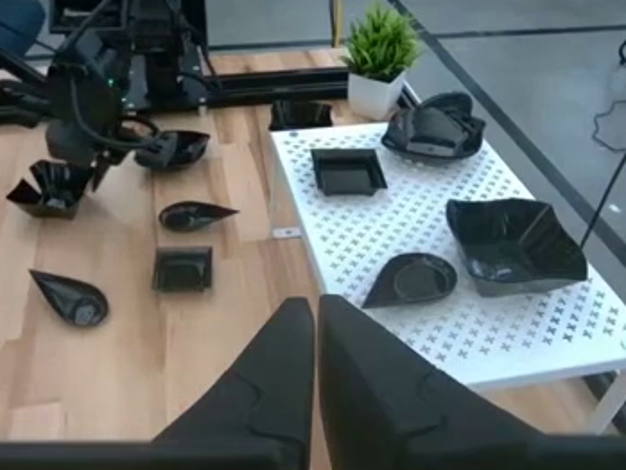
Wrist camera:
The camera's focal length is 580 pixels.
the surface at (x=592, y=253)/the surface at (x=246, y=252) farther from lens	the surface at (x=592, y=253)
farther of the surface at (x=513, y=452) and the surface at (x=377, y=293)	the surface at (x=377, y=293)
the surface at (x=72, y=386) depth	51.6 centimeters
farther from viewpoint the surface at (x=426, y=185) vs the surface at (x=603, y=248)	the surface at (x=603, y=248)
